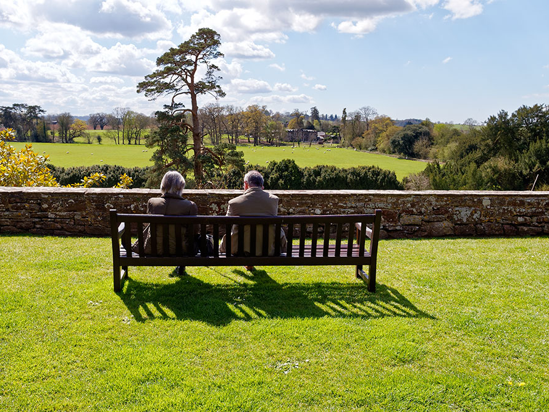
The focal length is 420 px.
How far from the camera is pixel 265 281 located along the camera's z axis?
461cm

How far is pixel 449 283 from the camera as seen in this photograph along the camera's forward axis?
183 inches

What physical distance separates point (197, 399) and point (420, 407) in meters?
1.35

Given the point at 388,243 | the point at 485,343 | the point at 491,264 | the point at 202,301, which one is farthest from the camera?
the point at 388,243

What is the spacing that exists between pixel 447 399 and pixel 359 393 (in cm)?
54

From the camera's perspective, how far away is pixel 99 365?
2908 mm

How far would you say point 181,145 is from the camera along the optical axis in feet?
69.6

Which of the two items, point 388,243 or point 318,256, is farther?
point 388,243

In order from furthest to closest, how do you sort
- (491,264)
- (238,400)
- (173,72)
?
1. (173,72)
2. (491,264)
3. (238,400)

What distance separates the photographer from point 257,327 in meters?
3.51

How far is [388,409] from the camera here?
8.38 feet

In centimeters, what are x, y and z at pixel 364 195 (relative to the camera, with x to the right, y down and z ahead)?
(143, -17, 673)

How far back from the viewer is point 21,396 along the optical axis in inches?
101

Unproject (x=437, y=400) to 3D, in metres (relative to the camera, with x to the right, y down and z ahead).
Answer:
(1.01, 1.21, 2.64)

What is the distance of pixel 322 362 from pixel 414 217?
4366 mm

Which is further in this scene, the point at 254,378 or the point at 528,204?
the point at 528,204

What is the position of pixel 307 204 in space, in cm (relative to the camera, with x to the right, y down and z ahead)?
(52, -3, 666)

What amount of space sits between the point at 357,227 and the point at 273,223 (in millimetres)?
1258

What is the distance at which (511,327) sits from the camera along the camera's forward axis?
361 cm

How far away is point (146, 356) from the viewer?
303 cm

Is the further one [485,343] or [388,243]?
[388,243]

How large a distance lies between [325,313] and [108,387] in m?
1.90

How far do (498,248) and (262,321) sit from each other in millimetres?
4206
